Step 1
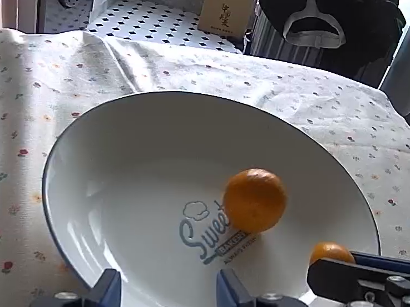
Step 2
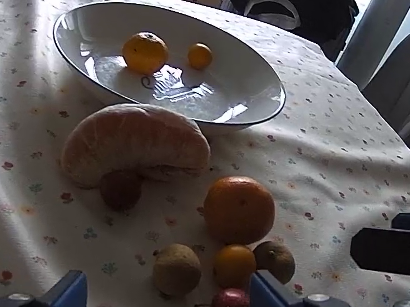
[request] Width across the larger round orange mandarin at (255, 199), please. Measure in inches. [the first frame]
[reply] 1.6
